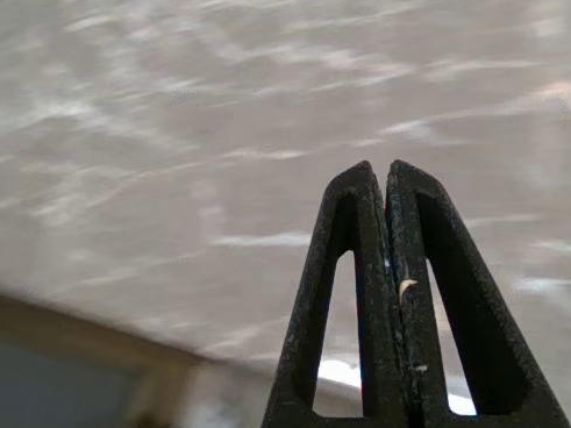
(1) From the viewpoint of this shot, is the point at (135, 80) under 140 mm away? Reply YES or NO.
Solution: NO
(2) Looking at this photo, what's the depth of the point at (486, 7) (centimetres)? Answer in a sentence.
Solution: The point at (486, 7) sits 24.4 cm from the camera.
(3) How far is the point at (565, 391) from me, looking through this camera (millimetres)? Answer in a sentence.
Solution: The depth of the point at (565, 391) is 189 mm.
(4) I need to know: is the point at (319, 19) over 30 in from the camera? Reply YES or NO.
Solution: NO
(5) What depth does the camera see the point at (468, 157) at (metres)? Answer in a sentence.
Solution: In camera coordinates, the point at (468, 157) has a depth of 0.229 m.
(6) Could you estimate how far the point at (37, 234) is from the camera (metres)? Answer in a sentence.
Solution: The point at (37, 234) lies at roughly 0.336 m from the camera.
